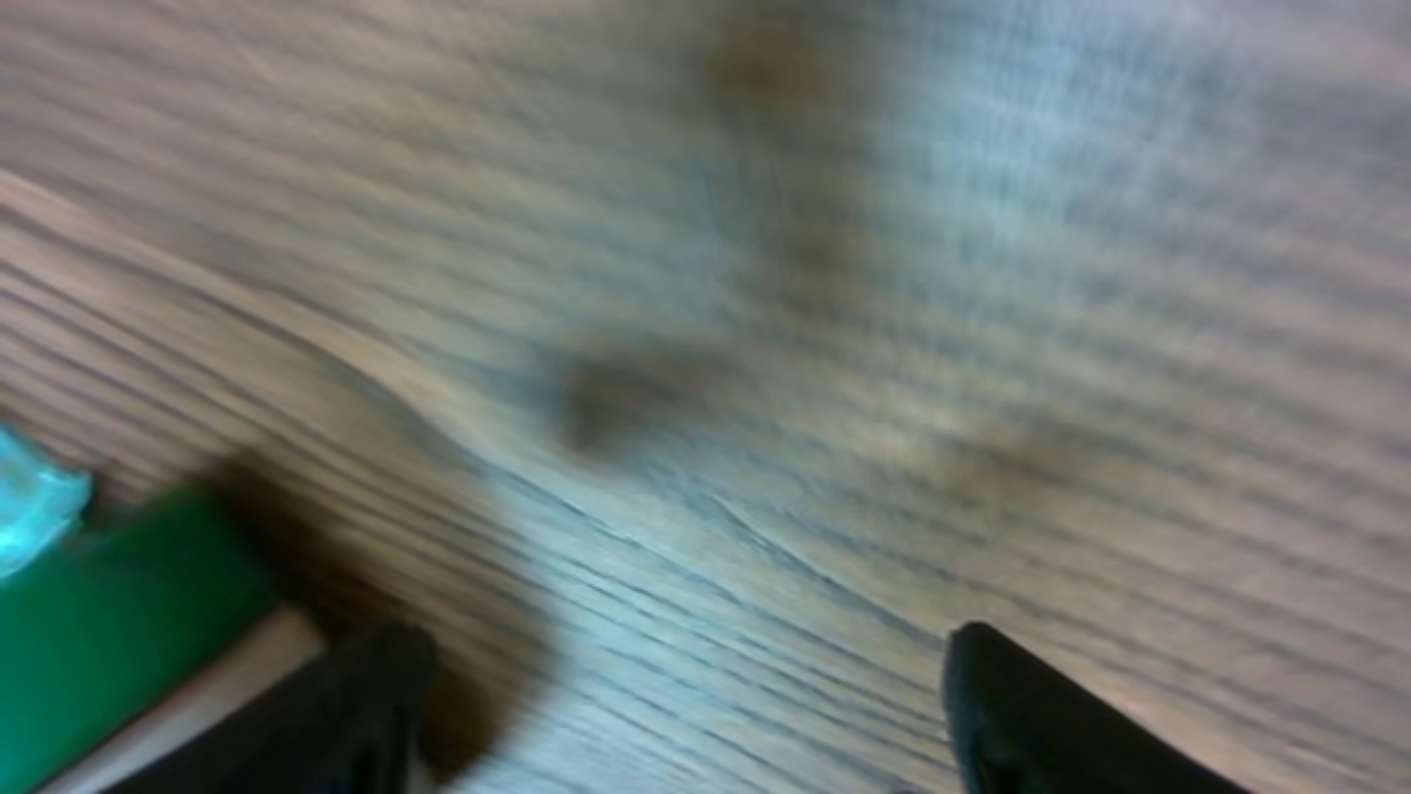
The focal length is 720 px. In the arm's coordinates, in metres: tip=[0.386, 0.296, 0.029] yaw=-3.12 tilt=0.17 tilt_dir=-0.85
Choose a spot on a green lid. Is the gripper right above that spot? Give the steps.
Green lid: pixel (135, 603)
Going straight down, the gripper lands at: (719, 539)
Error right in the picture ≈ -0.093 m
Error up in the picture ≈ -0.006 m
Picture right, in the arm's axes = (cos(yaw), sin(yaw)) = (cos(-3.12), sin(-3.12)) = (-1.000, -0.022)
Picture up, in the arm's axes = (-sin(yaw), cos(yaw)) = (0.022, -1.000)
Move = error right · picture right + error up · picture up = -0.093 · (-1.000, -0.022) + (-0.006) · (0.022, -1.000) = (0.093, 0.008) m
New position = tip + move = (0.386, 0.296) + (0.093, 0.008) = (0.479, 0.304) m
Distance to move = √(0.093² + 0.008²) = 0.093 m
Lined up (within 0.02 m)? 0.093 ≥ 0.02, so no
